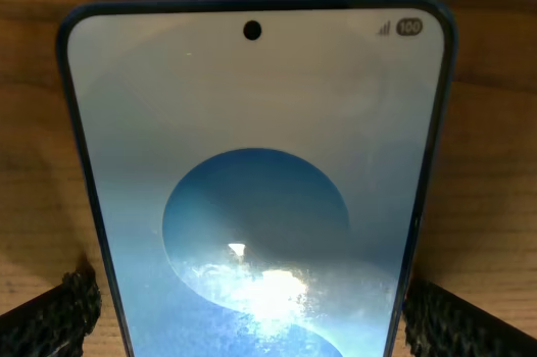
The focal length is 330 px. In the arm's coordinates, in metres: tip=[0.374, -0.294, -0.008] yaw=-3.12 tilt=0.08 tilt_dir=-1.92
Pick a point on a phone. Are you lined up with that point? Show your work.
Phone: at (257, 106)
Spot straight below the gripper: (246, 301)
Offset right in the picture: about 0.002 m
Offset up in the picture: about 0.056 m
Picture right, in the arm's axes = (cos(yaw), sin(yaw)) = (cos(-3.12), sin(-3.12)) = (-1.000, -0.022)
Picture up, in the arm's axes = (-sin(yaw), cos(yaw)) = (0.022, -1.000)
Move = offset right * picture right + offset up * picture up = 0.002 * (-1.000, -0.022) + 0.056 * (0.022, -1.000) = (-0.001, -0.056) m
Goal = tip + move = (0.374, -0.294) + (-0.001, -0.056) = (0.373, -0.350) m
Length of the move = sqrt((-0.001)^2 + (-0.056)^2) = 0.056 m
Lined up (within 0.02 m)? 0.056 >= 0.02, so no
